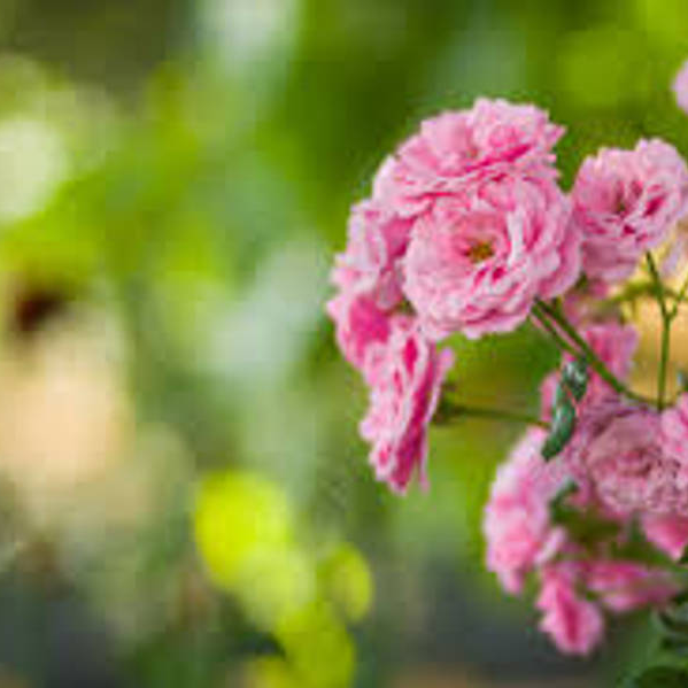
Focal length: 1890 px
Prompt: Please estimate the real-world length of the green stem seen at x=664, y=330, taking its longest visible dimension. (Unit: cm) No need to be exact. Don't use digits.
Response: Four centimetres

Prompt: Please estimate the real-world length of the pink flower seen at x=468, y=154, taking its longest visible dimension. (Unit: cm) No need to be exact. Don't use digits.
Response: Four centimetres

